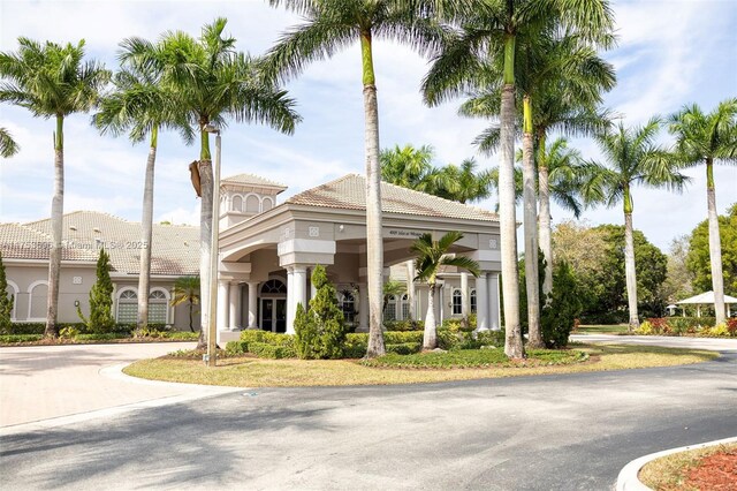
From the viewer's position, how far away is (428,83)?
2016 cm

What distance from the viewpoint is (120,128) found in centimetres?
2762

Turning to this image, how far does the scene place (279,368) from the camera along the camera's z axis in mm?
16281

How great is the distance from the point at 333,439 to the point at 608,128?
979 inches

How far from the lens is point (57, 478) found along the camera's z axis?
624cm

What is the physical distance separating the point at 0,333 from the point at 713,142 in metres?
38.9

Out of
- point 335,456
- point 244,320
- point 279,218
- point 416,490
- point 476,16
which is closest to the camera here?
point 416,490

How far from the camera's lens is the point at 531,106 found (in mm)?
22672

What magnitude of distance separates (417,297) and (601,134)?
20.3m

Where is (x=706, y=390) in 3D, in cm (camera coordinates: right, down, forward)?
(695, 297, 1192)

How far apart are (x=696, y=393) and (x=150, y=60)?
18865 mm

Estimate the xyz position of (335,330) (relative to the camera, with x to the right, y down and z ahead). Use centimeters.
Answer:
(-105, 271, 1855)

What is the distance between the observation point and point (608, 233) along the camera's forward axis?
5319cm

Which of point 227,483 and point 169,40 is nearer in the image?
point 227,483

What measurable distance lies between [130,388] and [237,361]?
5.64m

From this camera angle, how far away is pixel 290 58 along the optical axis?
61.4ft

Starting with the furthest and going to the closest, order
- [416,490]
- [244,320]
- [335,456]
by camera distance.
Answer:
[244,320] > [335,456] > [416,490]

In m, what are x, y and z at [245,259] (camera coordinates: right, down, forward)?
(-6.48, 0.76, 30.66)

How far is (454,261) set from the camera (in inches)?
829

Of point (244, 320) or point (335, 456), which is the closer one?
point (335, 456)

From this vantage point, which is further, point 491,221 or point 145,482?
point 491,221

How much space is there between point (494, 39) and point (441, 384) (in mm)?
11739

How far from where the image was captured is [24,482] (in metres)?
6.14
